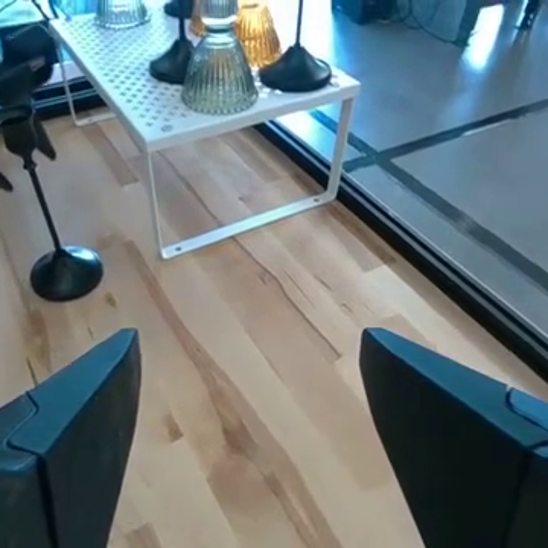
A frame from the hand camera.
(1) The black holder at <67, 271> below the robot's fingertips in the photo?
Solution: no
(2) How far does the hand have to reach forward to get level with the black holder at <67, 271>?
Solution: approx. 33.7 centimetres
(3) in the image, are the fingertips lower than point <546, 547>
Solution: no
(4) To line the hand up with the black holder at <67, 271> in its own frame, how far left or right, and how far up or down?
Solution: left 14.8 centimetres / down 10.8 centimetres
